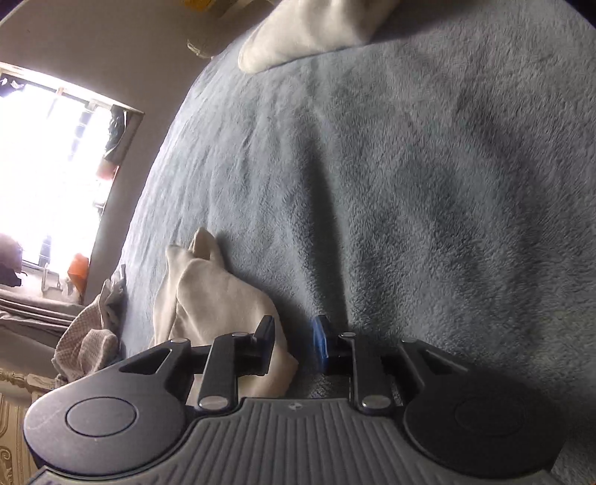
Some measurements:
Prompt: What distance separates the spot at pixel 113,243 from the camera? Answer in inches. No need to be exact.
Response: Somewhere near 62 inches.

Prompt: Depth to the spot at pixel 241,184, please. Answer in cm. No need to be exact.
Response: That's 29 centimeters.

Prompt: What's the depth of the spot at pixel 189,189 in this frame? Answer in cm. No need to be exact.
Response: I'd say 44 centimeters.

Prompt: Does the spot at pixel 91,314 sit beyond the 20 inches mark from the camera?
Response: Yes

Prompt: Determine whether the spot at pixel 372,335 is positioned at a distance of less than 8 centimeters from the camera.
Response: No

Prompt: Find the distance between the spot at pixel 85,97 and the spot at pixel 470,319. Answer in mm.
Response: About 2695 millimeters.

